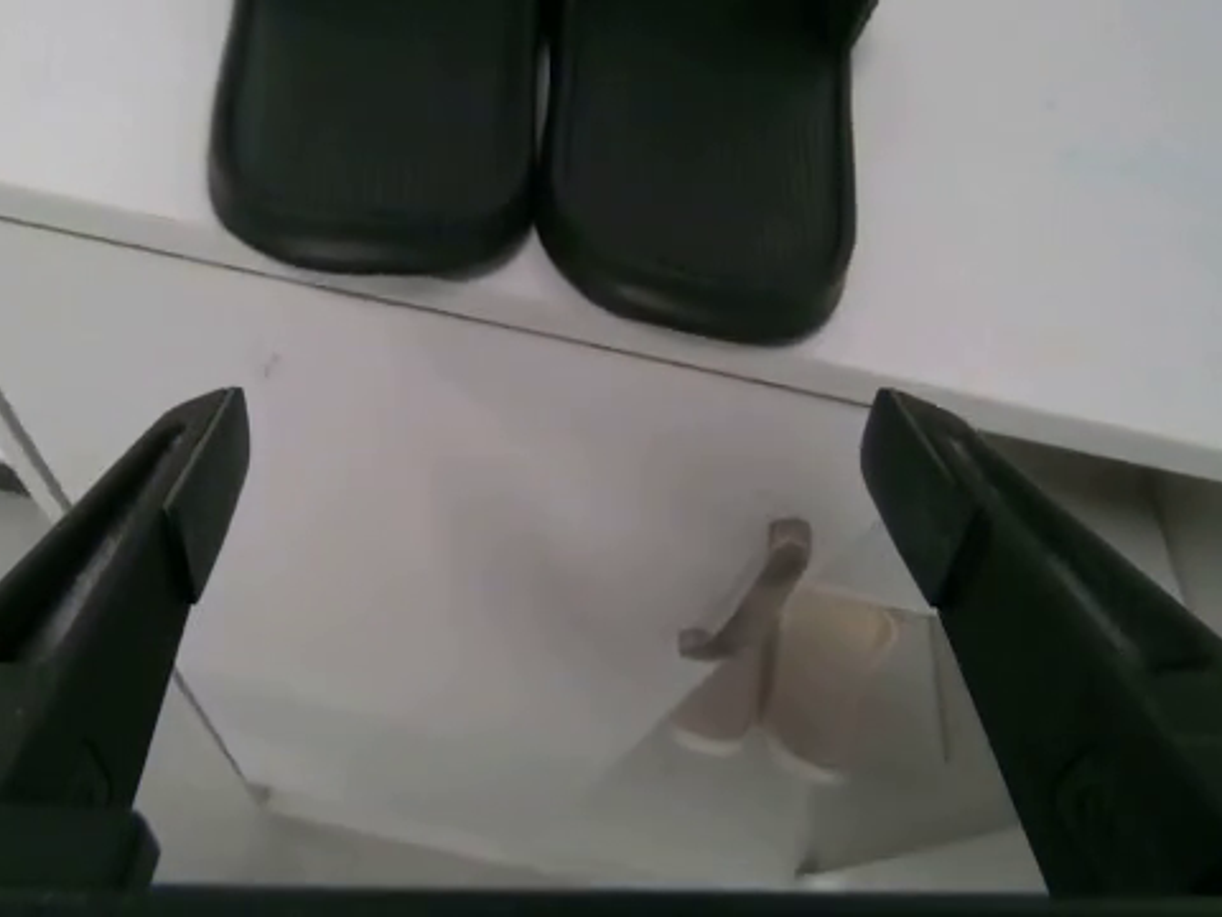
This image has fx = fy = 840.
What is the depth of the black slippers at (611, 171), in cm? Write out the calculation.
Physical size ≈ 14.5 cm
Endpoints: (210, 171), (851, 171)
Size in the image = 851 − 210 = 641 px
Depth = focal length × physical size ÷ size in the image = 840 × 14.5 ÷ 641 = 19.0 cm
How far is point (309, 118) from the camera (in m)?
0.183
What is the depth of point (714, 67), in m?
0.201
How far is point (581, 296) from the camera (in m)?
0.186
